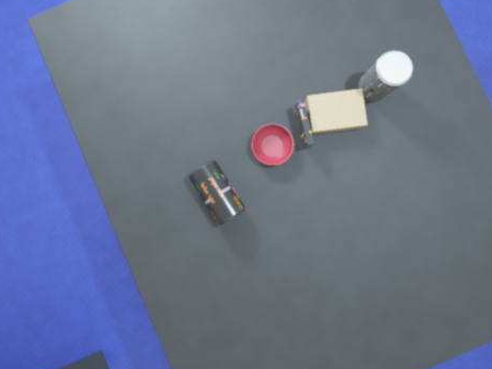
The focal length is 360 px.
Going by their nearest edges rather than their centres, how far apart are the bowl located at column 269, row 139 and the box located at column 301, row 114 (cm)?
2.3 centimetres.
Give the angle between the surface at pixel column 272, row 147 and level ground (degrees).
0°.
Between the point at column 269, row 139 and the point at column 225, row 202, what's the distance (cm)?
17.2 centimetres.
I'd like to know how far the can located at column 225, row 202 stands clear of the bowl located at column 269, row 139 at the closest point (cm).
7.5 centimetres.
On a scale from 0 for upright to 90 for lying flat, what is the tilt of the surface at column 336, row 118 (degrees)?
90°.
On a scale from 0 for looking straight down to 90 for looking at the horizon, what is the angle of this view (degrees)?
2°.
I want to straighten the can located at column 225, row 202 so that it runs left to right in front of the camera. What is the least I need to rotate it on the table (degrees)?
57°.
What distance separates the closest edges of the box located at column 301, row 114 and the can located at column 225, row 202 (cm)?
17.3 centimetres.
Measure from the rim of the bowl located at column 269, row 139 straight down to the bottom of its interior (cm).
2.7 centimetres.
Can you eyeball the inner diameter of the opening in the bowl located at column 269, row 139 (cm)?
8.3 centimetres.
